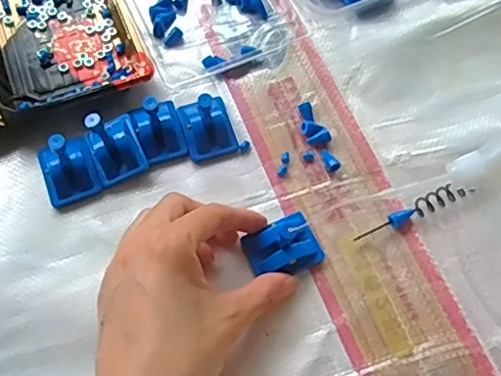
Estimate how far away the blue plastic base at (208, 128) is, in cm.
38.6
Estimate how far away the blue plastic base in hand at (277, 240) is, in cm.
34.6
